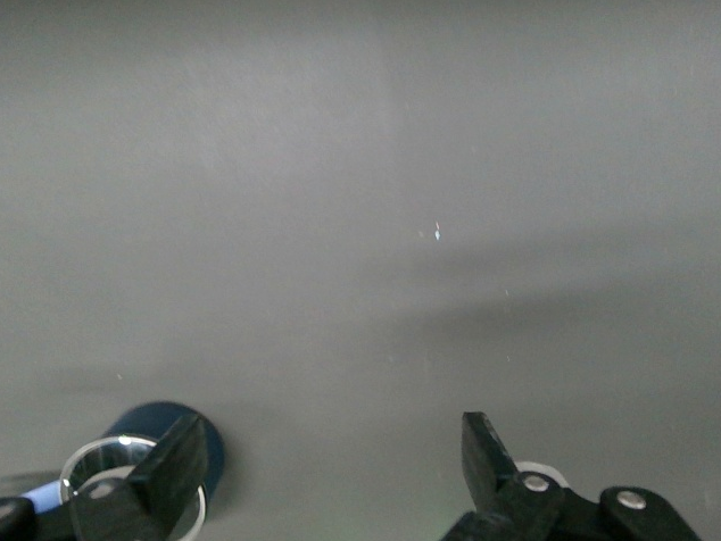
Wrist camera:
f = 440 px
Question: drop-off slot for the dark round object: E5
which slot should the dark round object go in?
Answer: it should go in slot E5.

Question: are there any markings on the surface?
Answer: yeah, there are a few tiny bright specks scattered on it.

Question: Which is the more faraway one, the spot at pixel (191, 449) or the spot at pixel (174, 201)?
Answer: the spot at pixel (174, 201)

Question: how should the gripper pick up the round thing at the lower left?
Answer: close the fingers gently around its sides so it doesn't slip or roll away.

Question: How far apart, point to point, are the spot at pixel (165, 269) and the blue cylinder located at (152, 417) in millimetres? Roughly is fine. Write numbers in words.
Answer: one hundred eighty-four millimetres

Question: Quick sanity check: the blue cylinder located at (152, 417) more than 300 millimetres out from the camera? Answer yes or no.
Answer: yes

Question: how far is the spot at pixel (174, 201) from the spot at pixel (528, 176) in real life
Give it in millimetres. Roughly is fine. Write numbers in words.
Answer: four hundred seven millimetres

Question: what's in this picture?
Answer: a mostly empty grey surface with two black gripper fingers at the bottom and a dark blue round object with a shiny rim by the left one.

